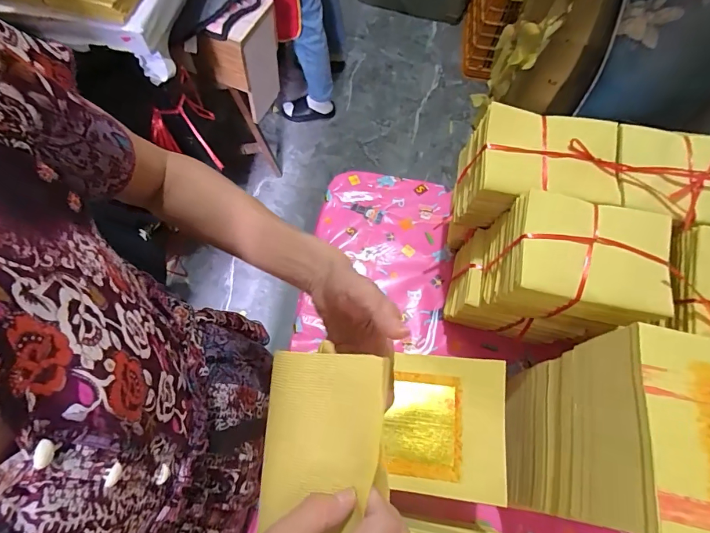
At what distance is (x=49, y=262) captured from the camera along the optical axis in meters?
0.20

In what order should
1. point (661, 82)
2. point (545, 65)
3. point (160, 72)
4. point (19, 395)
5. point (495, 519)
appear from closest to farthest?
point (19, 395)
point (495, 519)
point (160, 72)
point (661, 82)
point (545, 65)

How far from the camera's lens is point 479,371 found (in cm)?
49.5

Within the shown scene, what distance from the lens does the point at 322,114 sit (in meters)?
1.69

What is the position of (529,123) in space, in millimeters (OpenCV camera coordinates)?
(221, -180, 513)

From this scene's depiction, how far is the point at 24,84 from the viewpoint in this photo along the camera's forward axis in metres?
0.22

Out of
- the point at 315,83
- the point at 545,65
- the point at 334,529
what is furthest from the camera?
the point at 315,83

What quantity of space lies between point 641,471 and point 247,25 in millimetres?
1231

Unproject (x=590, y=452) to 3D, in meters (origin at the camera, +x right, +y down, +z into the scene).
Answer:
(0.220, 0.173, 0.378)

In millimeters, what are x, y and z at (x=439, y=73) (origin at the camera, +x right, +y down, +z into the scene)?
(381, -872, 1832)

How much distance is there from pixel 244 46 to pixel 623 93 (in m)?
1.05

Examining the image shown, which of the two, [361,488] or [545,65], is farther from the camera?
[545,65]

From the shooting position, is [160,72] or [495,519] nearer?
[495,519]

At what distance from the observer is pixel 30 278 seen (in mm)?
195

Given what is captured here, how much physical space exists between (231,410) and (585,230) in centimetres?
44.4

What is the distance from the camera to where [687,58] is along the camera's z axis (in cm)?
97.7

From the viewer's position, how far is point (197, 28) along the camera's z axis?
3.388 ft

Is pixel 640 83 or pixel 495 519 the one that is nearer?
pixel 495 519

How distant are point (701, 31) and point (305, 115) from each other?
50.28 inches

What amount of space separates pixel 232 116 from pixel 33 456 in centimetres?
139.5

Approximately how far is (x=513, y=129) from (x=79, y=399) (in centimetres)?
52.8

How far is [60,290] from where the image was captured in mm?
208

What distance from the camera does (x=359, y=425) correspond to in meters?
0.28
